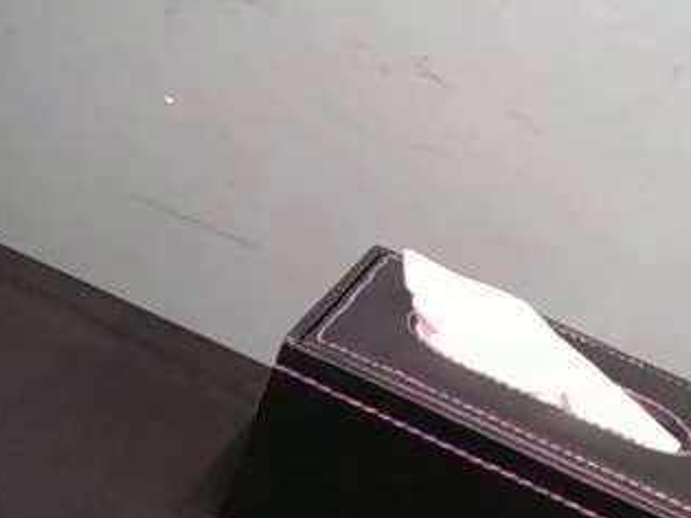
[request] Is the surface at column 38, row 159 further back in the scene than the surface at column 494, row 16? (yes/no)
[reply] Yes.
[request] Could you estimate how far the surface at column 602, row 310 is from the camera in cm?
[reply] I'd estimate 65.0 cm.
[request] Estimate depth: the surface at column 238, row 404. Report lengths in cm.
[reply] Around 41.0 cm.
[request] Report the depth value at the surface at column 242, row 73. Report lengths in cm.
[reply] Estimated at 67.8 cm.
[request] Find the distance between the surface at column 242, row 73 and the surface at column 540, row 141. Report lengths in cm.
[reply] 22.9 cm or so.
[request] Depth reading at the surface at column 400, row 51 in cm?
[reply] Around 64.3 cm.
